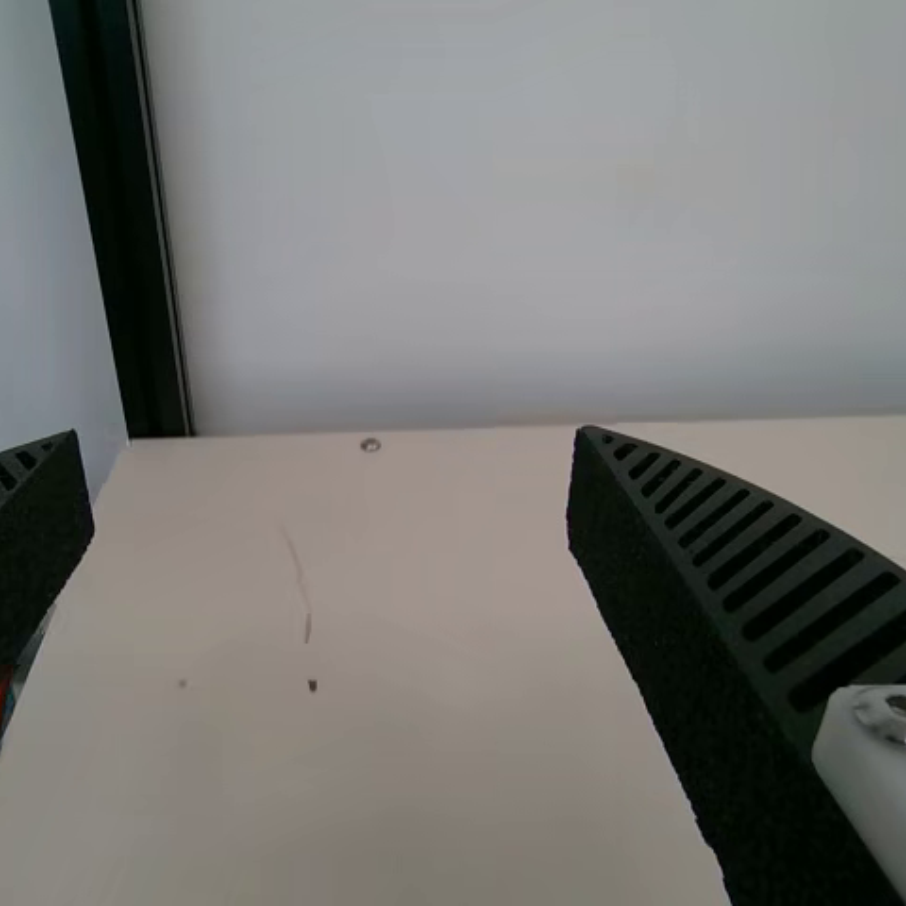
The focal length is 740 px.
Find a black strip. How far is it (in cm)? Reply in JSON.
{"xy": [100, 33], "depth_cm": 39.2}
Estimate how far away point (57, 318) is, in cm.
50.7
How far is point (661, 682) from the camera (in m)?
0.10
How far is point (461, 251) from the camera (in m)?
0.51
